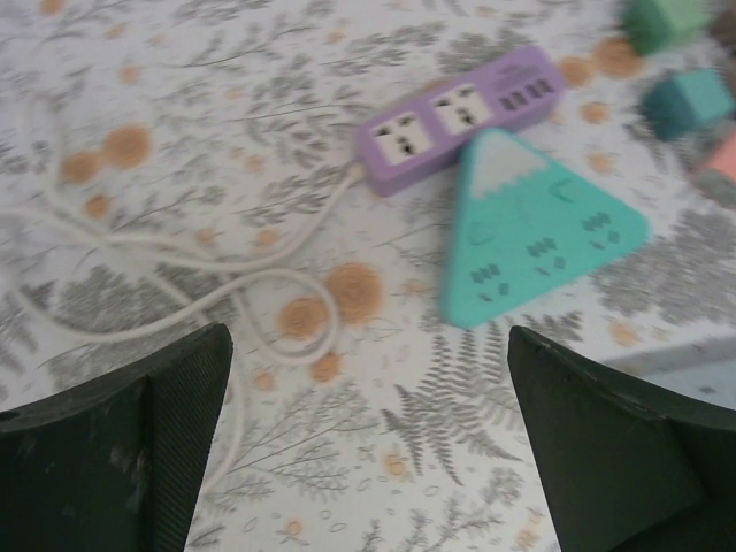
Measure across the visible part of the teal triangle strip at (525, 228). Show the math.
Real size ≈ 11.4 cm
Endpoints: (481, 135), (554, 288)
Size in the image = √((554 - 481)² + (288 - 135)²) = 170 px
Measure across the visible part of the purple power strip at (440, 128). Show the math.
Real size ≈ 16.0 cm
Endpoints: (366, 164), (558, 71)
Size in the image = √((558 - 366)² + (164 - 71)²) = 213 px
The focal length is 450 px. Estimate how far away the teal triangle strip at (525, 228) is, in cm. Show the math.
Distance from the camera = focal length · real size / size in the image = 450 · 11.4 / 170 = 30.2 cm
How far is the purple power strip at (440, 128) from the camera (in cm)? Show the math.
Distance from the camera = focal length · real size / size in the image = 450 · 16.0 / 213 = 33.8 cm
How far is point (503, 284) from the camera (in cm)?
29.7
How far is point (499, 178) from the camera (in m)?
0.30
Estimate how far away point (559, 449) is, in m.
0.11
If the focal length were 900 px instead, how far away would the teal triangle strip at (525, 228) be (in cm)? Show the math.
Distance from the camera = focal length · real size / size in the image = 900 · 11.4 / 170 = 60.4 cm
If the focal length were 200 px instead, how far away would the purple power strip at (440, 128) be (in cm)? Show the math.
Distance from the camera = focal length · real size / size in the image = 200 · 16.0 / 213 = 15.0 cm
